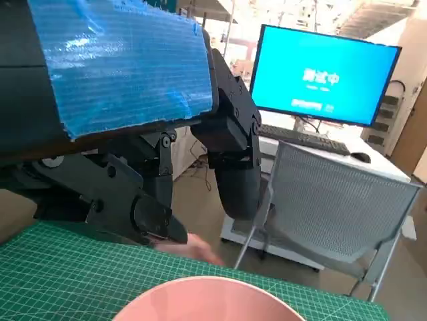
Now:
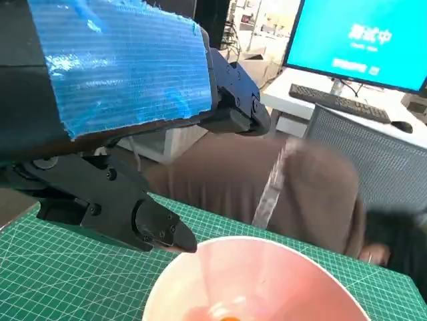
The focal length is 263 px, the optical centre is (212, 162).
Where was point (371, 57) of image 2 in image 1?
[325, 97]
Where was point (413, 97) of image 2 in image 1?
[371, 131]
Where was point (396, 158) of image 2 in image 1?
[358, 187]
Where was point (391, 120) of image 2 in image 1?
[350, 152]
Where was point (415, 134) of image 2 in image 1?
[373, 164]
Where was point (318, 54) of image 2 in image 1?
[278, 95]
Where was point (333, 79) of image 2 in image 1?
[294, 118]
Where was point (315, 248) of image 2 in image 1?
[285, 283]
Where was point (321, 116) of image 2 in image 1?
[285, 152]
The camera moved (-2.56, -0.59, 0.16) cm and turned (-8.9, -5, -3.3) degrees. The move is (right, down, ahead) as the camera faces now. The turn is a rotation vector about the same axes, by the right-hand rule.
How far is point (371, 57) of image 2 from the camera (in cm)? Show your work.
In image 1: (325, 97)
Lens distortion: small
Without the rotation = (325, 97) rotated by (8.9, 5, 3.3) degrees = (365, 56)
Parallax in x = 365 - 371 = -6 px, too small to triangulate
Estimated depth ≈ 100.2 cm
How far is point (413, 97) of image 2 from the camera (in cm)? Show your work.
In image 1: (371, 131)
Lens distortion: small
Without the rotation = (371, 131) rotated by (8.9, 5, 3.3) degrees = (413, 96)
Parallax in y = 96 - 97 = -1 px, too small to triangulate
Estimated depth ≈ 326.4 cm
